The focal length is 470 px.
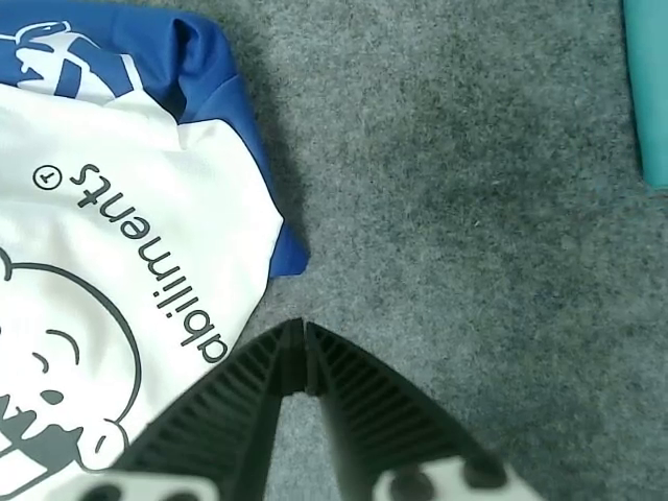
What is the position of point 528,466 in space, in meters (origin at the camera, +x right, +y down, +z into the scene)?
(0.103, 0.112, 0.247)

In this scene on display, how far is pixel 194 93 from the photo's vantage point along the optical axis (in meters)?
0.221

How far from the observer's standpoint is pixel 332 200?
259mm

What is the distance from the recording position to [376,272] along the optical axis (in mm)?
256

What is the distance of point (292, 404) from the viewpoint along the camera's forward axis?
0.258 meters

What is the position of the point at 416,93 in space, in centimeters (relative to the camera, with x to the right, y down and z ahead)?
(4.6, -8.5, 25.5)

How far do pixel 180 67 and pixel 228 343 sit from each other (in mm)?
134

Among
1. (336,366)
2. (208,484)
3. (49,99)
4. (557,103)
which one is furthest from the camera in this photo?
(557,103)

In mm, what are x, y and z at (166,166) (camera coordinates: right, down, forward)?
(-77, -40, 221)

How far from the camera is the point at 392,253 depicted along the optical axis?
0.255 metres

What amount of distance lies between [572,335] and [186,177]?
21.0 cm

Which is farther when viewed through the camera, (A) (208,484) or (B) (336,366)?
(B) (336,366)

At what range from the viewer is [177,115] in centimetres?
22.1

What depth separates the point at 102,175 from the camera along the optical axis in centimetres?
21.7

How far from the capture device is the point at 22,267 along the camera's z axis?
19.9 centimetres

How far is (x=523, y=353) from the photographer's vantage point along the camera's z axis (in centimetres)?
24.8

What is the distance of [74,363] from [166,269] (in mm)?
57

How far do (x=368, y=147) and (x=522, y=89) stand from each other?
0.281 feet

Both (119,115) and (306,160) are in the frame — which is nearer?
(119,115)

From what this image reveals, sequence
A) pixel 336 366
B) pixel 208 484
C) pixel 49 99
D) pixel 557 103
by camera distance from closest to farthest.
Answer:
1. pixel 208 484
2. pixel 336 366
3. pixel 49 99
4. pixel 557 103

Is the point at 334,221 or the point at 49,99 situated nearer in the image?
the point at 49,99

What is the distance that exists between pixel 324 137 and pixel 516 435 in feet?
0.620

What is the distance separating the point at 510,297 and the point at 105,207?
0.675 ft
